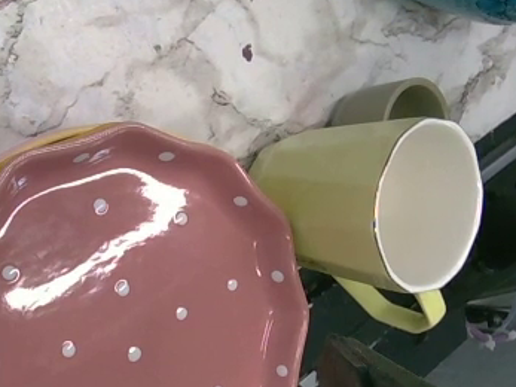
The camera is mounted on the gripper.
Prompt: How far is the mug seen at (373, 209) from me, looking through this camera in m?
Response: Somewhere near 0.252 meters.

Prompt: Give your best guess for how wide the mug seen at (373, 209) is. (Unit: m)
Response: Something like 0.094 meters.

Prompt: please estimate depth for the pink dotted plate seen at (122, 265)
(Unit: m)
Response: 0.262 meters or so.

